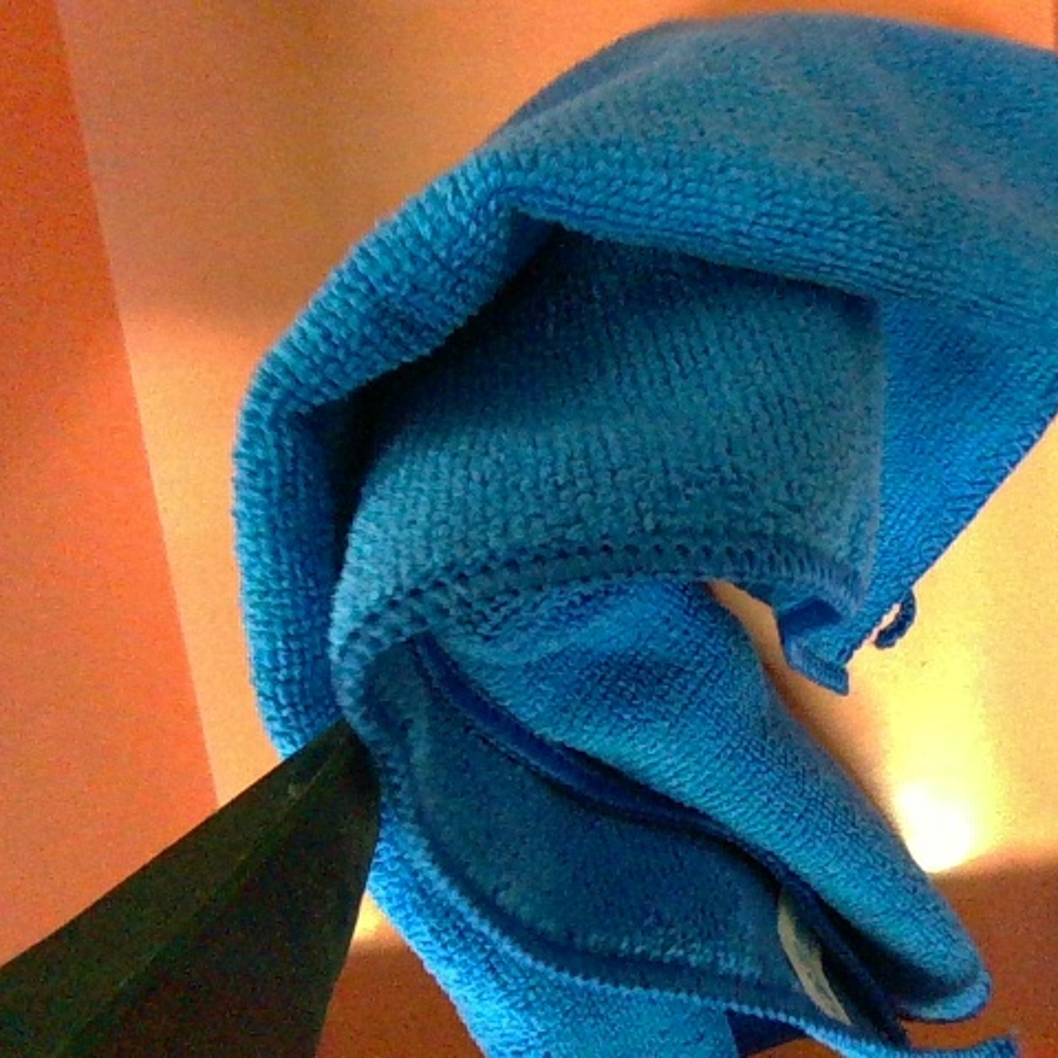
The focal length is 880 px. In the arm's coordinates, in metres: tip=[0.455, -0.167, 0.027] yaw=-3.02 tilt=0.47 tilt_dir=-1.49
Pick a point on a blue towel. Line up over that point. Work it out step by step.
Blue towel: pixel (686, 508)
Spot straight below the gripper: (696, 642)
Gap right in the picture ≈ -0.006 m
Gap up in the picture ≈ 0.027 m
Picture right, in the arm's axes = (cos(yaw), sin(yaw)) = (cos(-3.02), sin(-3.02)) = (-0.993, -0.121)
Picture up, in the arm's axes = (-sin(yaw), cos(yaw)) = (0.121, -0.993)
Move = gap right × picture right + gap up × picture up = -0.006 × (-0.993, -0.121) + 0.027 × (0.121, -0.993) = (0.009, -0.026) m
Goal = tip + move = (0.455, -0.167) + (0.009, -0.026) = (0.464, -0.193) m
Distance to move = √(0.009² + (-0.026)²) = 0.028 m
Lined up already (within 0.02 m)? 0.028 ≥ 0.02, so no
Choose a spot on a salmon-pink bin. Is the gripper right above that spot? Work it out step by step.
Salmon-pink bin: pixel (135, 439)
Spot straight below the gripper: (696, 642)
Gap right in the picture ≈ -0.134 m
Gap up in the picture ≈ 0.039 m
Picture right, in the arm's axes = (cos(yaw), sin(yaw)) = (cos(-3.02), sin(-3.02)) = (-0.993, -0.121)
Picture up, in the arm's axes = (-sin(yaw), cos(yaw)) = (0.121, -0.993)
Move = gap right × picture right + gap up × picture up = -0.134 × (-0.993, -0.121) + 0.039 × (0.121, -0.993) = (0.138, -0.023) m
Goal = tip + move = (0.455, -0.167) + (0.138, -0.023) = (0.593, -0.190) m
Distance to move = √(0.138² + (-0.023)²) = 0.140 m
Lined up (within 0.02 m)? 0.140 ≥ 0.02, so no
